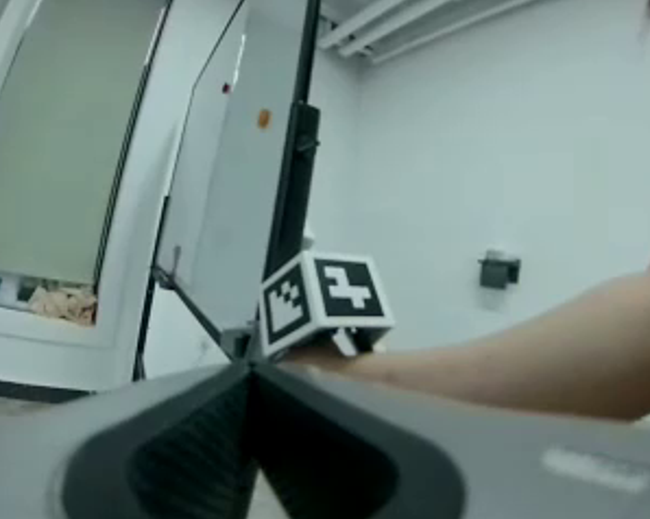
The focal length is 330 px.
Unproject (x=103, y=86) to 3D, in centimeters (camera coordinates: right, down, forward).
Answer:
(-110.1, -87.7, 126.2)

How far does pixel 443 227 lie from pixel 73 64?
2.123m

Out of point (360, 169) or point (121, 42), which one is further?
point (360, 169)

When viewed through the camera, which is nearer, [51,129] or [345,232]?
[51,129]

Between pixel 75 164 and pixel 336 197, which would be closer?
pixel 75 164

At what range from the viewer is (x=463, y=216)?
1685mm

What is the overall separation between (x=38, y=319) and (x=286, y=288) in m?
1.556

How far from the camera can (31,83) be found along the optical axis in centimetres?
101.9

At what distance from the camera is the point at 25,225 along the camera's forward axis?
111.1cm

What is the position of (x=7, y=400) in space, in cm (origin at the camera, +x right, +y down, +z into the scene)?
(-135.0, 72.3, 101.9)

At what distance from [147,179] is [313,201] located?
1013mm

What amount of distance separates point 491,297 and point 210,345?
1.406 meters

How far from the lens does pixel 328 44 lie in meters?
1.952

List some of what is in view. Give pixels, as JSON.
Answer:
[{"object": "board", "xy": [258, 151]}]

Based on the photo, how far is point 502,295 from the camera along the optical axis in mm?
1505

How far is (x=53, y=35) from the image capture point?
103.5 centimetres

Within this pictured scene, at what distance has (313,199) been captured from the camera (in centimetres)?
204.7

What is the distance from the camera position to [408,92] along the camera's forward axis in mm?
1985
